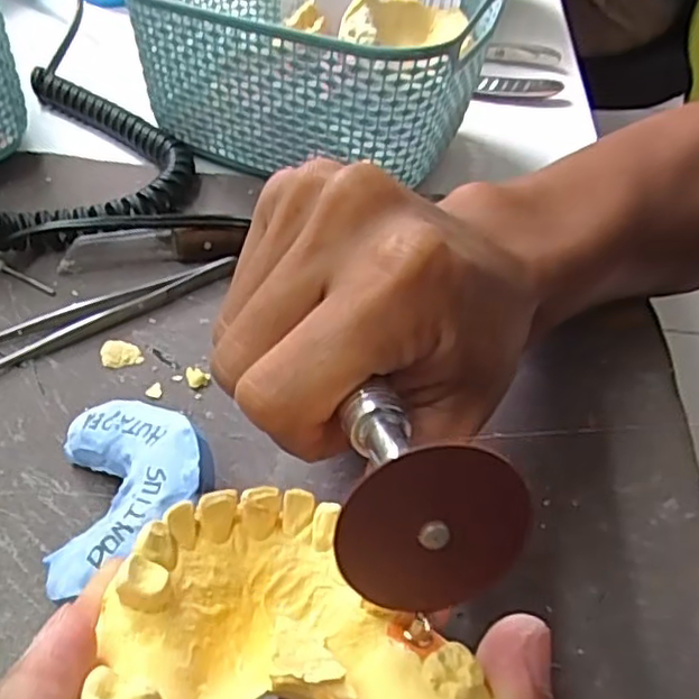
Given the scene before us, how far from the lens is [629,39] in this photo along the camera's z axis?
1242mm

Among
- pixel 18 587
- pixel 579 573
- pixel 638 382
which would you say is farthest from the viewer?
pixel 638 382

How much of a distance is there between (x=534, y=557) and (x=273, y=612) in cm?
13.2

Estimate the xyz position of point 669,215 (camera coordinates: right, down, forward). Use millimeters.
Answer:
(119, -51, 301)

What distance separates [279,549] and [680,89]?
1.251 metres

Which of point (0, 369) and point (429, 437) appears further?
point (0, 369)

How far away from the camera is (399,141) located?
12.99 inches

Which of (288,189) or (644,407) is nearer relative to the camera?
(288,189)

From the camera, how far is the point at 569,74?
463 millimetres

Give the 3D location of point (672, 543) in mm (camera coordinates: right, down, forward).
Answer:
(103, 63, 256)

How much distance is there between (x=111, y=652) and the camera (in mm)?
120

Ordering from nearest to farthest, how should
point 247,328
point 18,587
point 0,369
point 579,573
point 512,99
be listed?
point 247,328
point 18,587
point 579,573
point 0,369
point 512,99

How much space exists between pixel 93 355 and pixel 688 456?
22.5cm

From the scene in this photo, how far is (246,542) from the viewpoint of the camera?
0.145 metres

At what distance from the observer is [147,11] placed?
0.324 m

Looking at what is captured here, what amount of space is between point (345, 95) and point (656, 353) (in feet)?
0.541

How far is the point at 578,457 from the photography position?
27.5 cm

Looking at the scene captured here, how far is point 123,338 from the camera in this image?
11.51 inches

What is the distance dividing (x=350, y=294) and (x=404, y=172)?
195mm

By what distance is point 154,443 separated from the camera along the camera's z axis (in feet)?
0.737

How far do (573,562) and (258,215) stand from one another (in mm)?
150

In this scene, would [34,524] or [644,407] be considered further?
[644,407]

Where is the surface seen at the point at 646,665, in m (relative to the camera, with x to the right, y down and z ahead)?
(0.084, 0.092, 0.227)
